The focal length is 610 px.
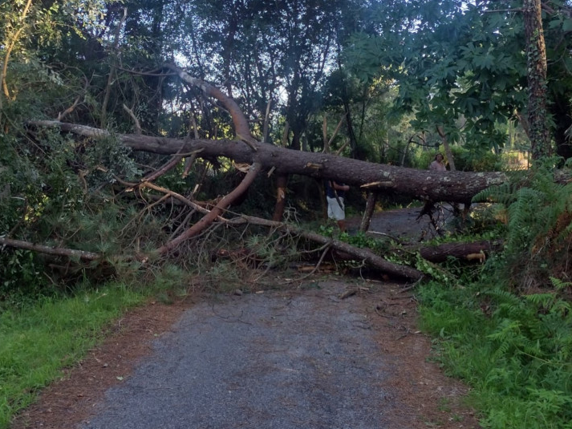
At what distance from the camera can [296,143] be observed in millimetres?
15557

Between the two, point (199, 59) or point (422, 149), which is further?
point (422, 149)

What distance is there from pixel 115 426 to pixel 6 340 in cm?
218

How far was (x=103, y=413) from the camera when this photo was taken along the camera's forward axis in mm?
4581

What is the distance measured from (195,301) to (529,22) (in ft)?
18.8

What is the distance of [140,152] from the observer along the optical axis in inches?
455

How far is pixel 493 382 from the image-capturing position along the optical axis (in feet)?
16.6

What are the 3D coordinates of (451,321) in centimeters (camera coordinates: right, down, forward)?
(178, 115, 668)

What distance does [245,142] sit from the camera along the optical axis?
10.8 meters

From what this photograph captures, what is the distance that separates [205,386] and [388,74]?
7.40 m

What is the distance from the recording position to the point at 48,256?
330 inches

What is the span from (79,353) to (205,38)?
9.82 metres

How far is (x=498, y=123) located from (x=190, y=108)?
655cm

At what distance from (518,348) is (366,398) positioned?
146 centimetres

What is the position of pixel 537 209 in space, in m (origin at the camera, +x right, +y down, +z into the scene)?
(2.70, -0.05, 6.68)

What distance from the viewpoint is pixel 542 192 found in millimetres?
6765

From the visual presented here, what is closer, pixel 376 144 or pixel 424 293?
pixel 424 293

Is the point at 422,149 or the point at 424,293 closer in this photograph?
the point at 424,293

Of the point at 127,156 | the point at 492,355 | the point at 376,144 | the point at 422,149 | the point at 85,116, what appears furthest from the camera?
the point at 422,149

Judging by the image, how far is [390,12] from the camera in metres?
10.7

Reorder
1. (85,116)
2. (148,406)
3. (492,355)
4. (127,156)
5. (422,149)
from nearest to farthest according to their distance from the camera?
(148,406) < (492,355) < (127,156) < (85,116) < (422,149)

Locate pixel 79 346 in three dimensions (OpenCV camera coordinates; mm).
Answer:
(-2012, 1292, 5920)

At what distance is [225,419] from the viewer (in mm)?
4484
